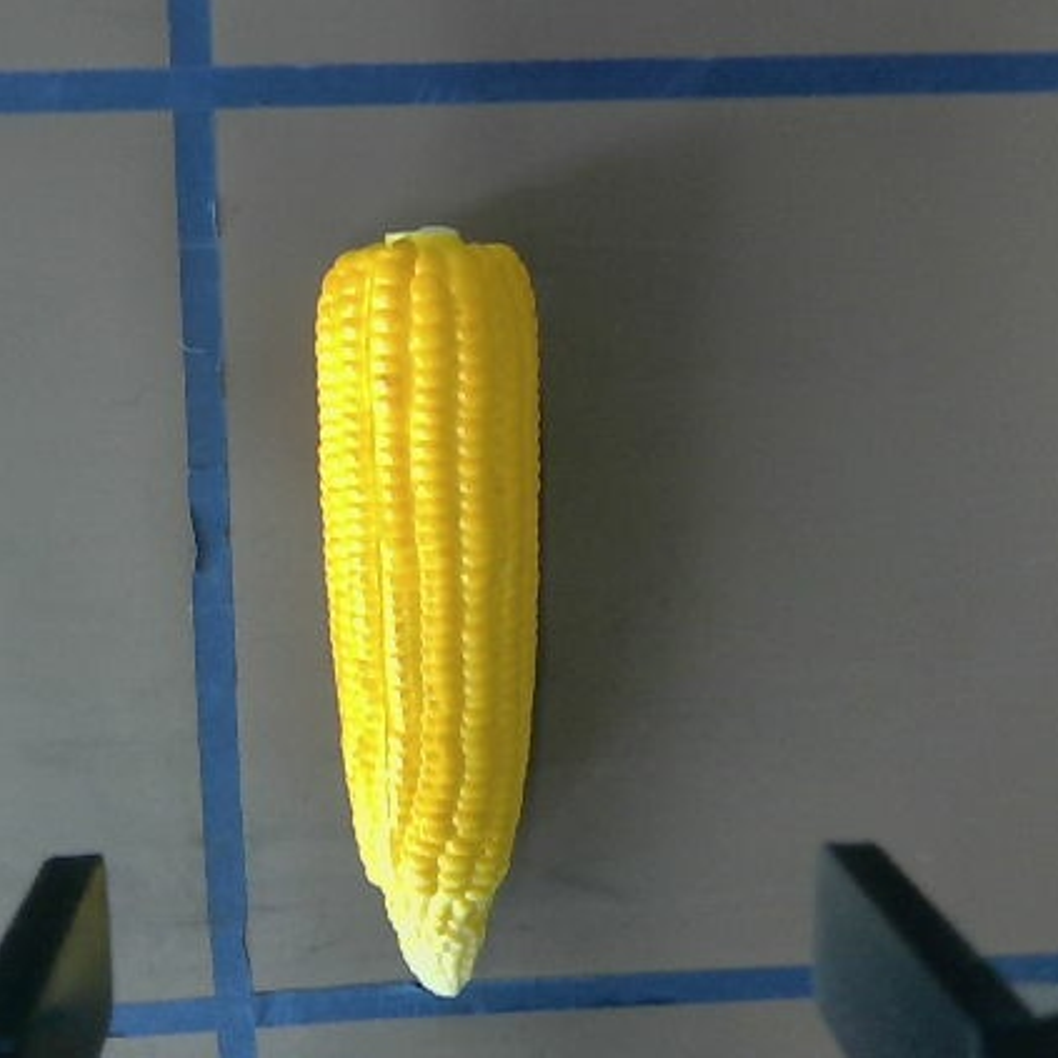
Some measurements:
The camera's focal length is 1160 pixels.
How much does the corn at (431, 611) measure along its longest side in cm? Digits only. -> 18.5
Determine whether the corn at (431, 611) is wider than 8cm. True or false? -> False
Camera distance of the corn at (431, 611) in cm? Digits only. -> 25.4
